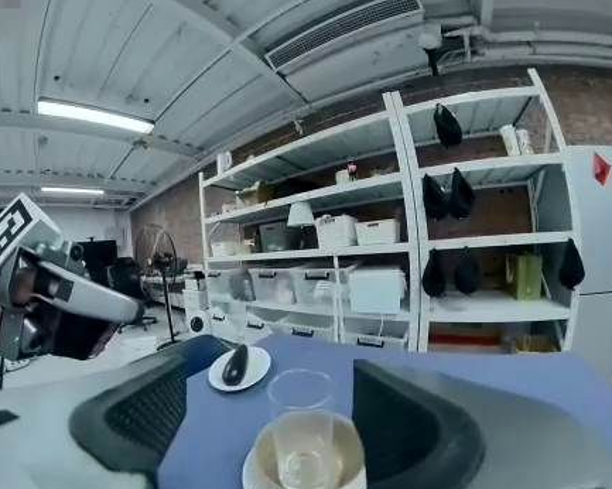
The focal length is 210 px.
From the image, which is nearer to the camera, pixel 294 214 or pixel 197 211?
pixel 294 214

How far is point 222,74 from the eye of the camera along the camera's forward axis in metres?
1.69

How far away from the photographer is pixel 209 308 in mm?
1971

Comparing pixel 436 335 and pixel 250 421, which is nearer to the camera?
pixel 250 421

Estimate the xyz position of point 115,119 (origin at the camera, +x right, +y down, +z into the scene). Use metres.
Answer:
(-1.722, -1.224, 1.344)

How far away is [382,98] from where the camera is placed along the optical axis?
1.82m

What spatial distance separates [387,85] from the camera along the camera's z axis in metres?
1.71

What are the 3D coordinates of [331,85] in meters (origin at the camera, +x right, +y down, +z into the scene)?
(0.286, -1.484, 1.768)

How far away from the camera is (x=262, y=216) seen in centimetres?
208.3

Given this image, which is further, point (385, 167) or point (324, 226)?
point (385, 167)

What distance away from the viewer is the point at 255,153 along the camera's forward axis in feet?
8.24

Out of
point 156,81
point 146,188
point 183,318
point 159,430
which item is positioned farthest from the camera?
point 146,188

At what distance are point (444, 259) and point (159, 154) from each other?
402.2 centimetres

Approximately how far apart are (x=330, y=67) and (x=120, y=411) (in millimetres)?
2167

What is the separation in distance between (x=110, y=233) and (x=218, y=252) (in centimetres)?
435.5

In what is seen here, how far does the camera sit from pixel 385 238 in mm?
1304

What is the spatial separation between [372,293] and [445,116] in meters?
1.10

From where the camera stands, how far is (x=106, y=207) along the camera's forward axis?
12.150 ft

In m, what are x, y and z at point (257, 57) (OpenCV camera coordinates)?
(-0.335, -1.580, 1.433)

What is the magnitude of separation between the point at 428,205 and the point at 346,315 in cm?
82.0

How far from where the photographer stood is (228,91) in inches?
76.41

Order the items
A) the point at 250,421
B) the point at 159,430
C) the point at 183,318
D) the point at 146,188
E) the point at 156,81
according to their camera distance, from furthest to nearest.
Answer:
the point at 146,188
the point at 183,318
the point at 156,81
the point at 250,421
the point at 159,430

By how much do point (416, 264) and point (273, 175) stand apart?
156.9 cm
